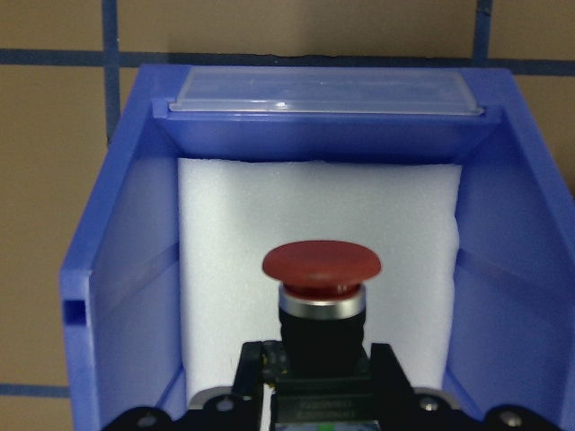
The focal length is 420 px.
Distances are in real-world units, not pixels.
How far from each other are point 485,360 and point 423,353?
51mm

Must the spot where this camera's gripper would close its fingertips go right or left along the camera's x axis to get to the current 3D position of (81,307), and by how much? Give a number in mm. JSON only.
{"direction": "left", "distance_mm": 90}

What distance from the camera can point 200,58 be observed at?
0.890 ft

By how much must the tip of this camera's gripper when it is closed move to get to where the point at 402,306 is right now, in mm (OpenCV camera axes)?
(59, -1, 103)

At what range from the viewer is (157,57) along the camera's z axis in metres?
0.271

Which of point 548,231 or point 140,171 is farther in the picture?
point 140,171

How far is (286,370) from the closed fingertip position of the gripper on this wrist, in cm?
2.8

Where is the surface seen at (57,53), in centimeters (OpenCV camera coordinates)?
(-15.2, -10.7, 27.1)

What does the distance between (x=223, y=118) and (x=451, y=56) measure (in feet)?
0.523

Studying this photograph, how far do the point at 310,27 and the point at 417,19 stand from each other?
0.069m

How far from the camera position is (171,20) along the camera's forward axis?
26.7 cm

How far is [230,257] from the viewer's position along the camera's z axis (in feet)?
0.850

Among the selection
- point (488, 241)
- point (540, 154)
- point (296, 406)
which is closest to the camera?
point (296, 406)

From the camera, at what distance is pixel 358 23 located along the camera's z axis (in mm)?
267

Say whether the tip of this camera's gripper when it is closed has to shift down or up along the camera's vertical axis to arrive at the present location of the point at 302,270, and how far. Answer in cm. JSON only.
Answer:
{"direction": "up", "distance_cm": 3.9}

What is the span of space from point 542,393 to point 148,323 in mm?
183

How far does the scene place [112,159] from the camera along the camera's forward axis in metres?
0.186

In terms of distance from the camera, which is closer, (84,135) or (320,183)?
(320,183)

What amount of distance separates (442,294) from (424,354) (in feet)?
0.136

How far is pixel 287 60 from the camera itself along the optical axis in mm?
271

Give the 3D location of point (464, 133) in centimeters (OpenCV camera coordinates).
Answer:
(9.2, -4.5, 22.1)

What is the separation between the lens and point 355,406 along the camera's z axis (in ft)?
0.363

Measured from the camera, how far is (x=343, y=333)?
0.139 meters

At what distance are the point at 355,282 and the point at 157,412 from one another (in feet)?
0.236

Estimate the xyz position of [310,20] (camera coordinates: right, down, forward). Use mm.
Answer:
(13, -126, 267)

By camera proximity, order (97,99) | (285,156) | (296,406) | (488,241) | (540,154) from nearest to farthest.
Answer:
(296,406) < (540,154) < (488,241) < (285,156) < (97,99)

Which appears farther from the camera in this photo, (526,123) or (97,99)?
(97,99)
